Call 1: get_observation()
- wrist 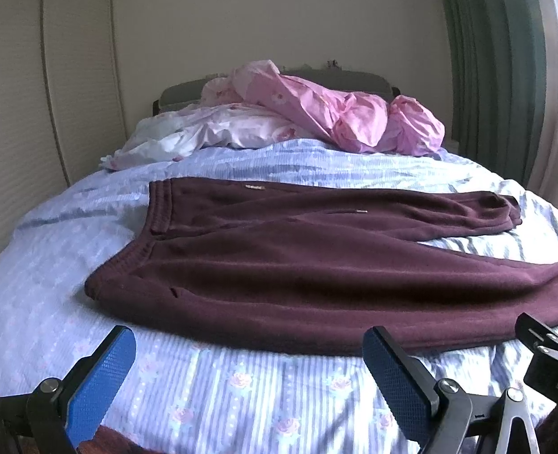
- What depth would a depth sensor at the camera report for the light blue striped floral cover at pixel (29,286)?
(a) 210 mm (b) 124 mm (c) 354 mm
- (c) 354 mm
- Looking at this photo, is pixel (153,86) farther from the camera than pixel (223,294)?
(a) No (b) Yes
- (b) Yes
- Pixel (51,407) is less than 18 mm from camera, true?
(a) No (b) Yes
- (a) No
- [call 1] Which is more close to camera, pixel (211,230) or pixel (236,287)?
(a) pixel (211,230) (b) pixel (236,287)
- (b) pixel (236,287)
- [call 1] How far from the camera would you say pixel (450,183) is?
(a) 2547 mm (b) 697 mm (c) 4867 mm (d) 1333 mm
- (b) 697 mm
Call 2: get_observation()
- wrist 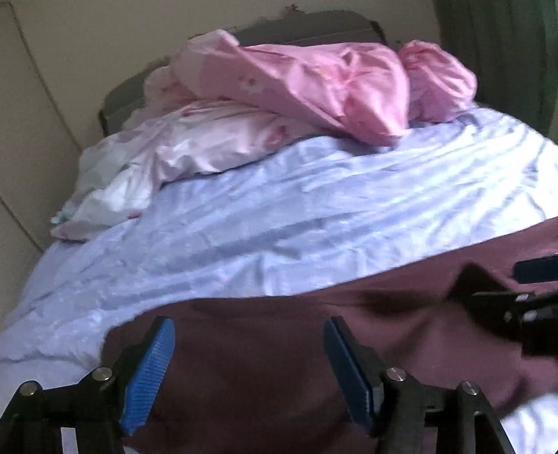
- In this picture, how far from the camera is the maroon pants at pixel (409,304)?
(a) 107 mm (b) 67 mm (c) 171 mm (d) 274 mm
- (d) 274 mm
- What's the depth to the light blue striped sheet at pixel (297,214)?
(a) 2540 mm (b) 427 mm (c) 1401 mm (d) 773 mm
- (b) 427 mm
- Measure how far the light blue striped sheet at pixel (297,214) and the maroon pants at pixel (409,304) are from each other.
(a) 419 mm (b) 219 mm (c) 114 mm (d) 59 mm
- (b) 219 mm
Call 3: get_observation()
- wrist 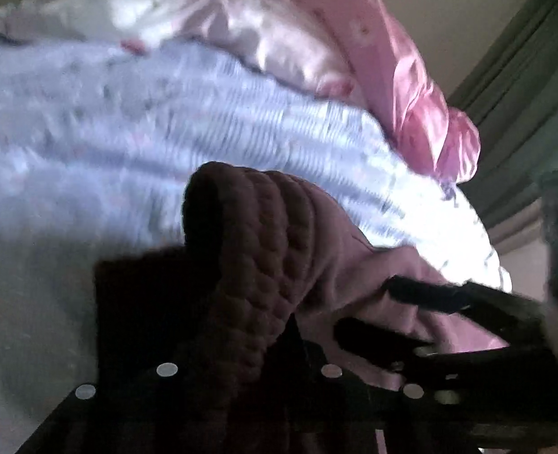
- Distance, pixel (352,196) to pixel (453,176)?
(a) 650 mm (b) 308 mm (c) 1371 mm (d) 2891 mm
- (a) 650 mm
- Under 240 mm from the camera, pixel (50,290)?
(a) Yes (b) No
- (a) Yes
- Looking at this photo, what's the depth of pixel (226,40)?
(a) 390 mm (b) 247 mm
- (a) 390 mm
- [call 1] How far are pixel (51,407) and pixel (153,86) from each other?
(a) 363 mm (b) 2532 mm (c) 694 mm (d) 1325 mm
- (b) 2532 mm
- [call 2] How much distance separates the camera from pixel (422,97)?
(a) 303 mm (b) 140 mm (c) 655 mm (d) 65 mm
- (c) 655 mm
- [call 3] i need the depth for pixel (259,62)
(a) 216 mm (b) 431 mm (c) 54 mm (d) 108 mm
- (b) 431 mm
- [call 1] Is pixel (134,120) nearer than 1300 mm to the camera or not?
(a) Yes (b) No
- (b) No
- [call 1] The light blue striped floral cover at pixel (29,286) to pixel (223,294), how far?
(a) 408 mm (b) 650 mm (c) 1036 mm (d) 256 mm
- (a) 408 mm
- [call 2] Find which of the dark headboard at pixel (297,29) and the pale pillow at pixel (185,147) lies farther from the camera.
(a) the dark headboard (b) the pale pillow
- (a) the dark headboard
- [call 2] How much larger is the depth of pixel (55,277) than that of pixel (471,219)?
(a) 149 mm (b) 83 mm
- (a) 149 mm
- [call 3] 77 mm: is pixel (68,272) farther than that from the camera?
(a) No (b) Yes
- (b) Yes
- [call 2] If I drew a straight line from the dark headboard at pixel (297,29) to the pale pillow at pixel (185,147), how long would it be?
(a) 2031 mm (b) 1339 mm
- (b) 1339 mm
